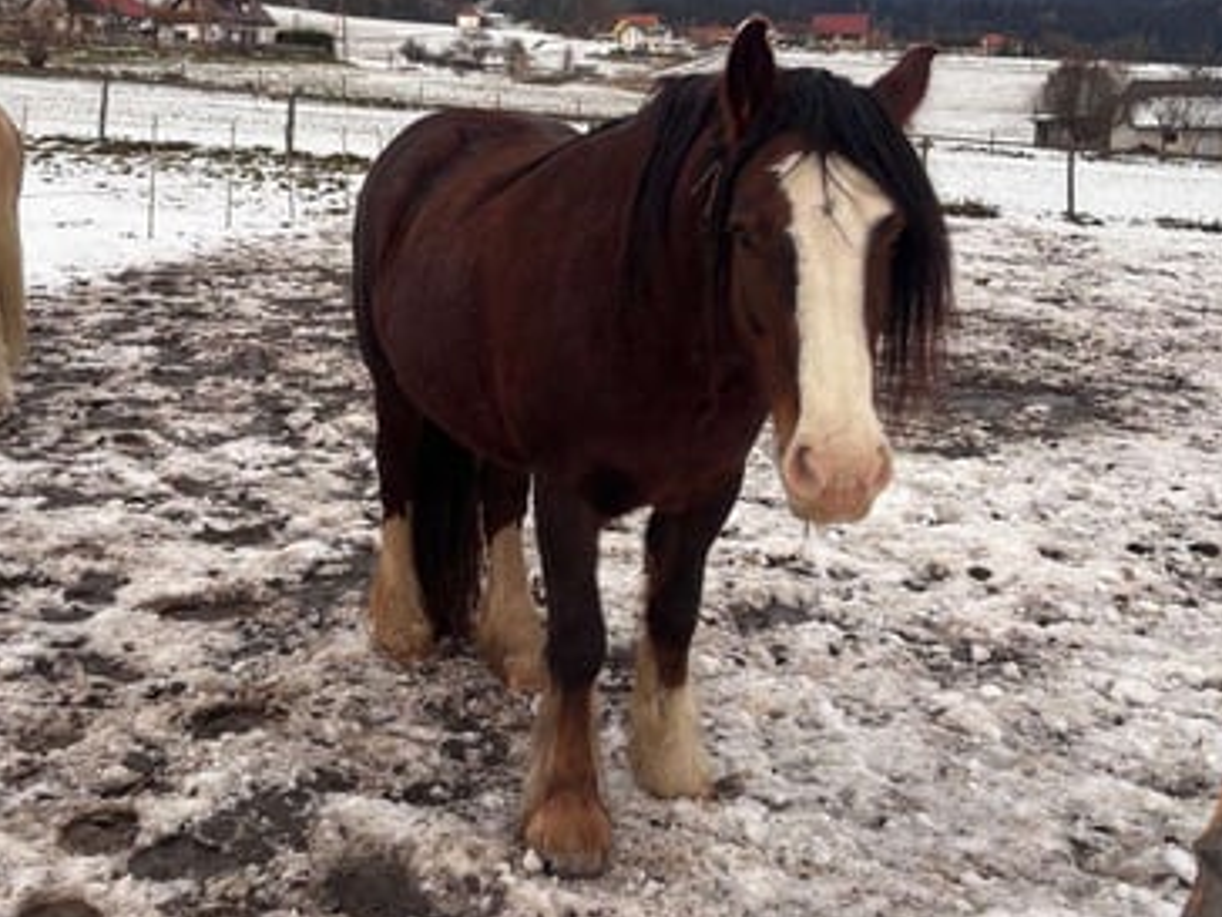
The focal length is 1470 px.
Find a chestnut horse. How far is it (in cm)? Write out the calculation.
Location: (629, 371)
Endpoints: (522, 834), (790, 68)
Size in pixels = sqrt((790 - 522)^2 + (834 - 68)^2) = 812 px
Physical size ≈ 152.7 cm
Depth = focal length * physical size / size in pixels = 1470 * 152.7 / 812 = 276.4 cm
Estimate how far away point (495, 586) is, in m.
3.26
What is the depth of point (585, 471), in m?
2.78
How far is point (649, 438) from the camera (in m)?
2.72
